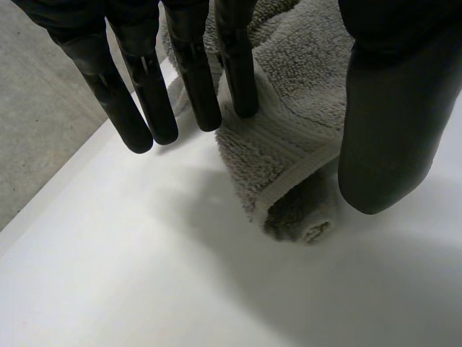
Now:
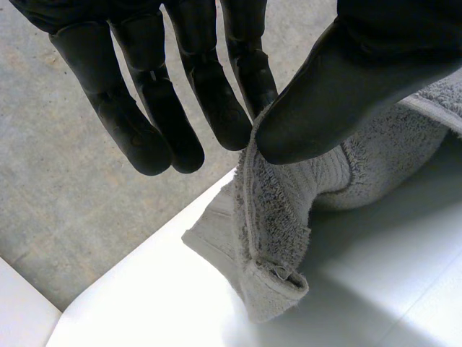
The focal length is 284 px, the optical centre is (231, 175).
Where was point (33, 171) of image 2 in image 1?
out of view
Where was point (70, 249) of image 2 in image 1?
out of view
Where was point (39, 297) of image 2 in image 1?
out of view
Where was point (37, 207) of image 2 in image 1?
out of view
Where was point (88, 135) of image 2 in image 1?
out of view
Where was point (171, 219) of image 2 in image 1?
[1, 231]
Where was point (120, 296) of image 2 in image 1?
out of view
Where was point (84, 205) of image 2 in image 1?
out of view
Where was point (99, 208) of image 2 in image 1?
out of view
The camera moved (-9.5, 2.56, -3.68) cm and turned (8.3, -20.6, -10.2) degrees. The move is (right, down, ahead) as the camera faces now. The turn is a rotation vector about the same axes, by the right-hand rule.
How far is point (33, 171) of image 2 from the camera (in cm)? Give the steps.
Same point in image 1: out of view, so can't triangulate
Depth by eye ≈ 56.4 cm
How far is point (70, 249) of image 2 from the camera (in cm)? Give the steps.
Same point in image 1: out of view, so can't triangulate
Depth by eye ≈ 59.7 cm
